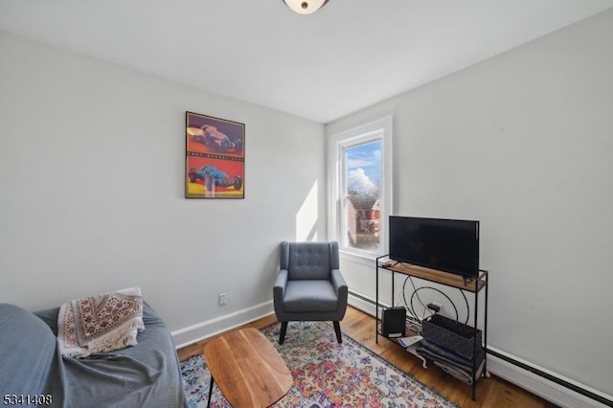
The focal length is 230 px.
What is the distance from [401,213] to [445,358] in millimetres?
1319

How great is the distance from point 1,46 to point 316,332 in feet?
10.8

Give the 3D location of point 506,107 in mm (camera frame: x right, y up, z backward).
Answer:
(1548, 746, -1778)

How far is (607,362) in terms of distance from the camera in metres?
1.40

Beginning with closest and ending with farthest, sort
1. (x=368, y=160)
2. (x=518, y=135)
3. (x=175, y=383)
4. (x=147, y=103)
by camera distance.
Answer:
(x=175, y=383), (x=518, y=135), (x=147, y=103), (x=368, y=160)

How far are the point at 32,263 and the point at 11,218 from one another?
1.09 ft

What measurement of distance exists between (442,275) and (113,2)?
9.63 ft

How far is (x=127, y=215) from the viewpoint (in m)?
1.95

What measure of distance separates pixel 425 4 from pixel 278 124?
1.87 metres

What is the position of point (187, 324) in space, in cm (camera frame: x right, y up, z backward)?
(-116, -117, -224)

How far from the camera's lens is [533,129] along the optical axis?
165 centimetres

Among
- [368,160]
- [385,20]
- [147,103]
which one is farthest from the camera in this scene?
[368,160]

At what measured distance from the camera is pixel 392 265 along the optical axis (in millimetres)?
2203

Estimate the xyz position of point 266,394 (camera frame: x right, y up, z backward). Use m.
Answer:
(-0.20, -0.96, -1.16)

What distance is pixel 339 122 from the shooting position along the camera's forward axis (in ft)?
10.5

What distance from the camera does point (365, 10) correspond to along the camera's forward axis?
1.38 m

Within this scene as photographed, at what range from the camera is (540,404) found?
1539 millimetres

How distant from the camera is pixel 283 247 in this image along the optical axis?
2754 mm

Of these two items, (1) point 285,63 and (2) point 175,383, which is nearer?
(2) point 175,383

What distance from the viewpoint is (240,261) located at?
258 cm

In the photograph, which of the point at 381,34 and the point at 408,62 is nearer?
the point at 381,34

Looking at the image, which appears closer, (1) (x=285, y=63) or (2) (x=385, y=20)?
(2) (x=385, y=20)

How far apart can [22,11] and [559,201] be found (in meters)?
3.62
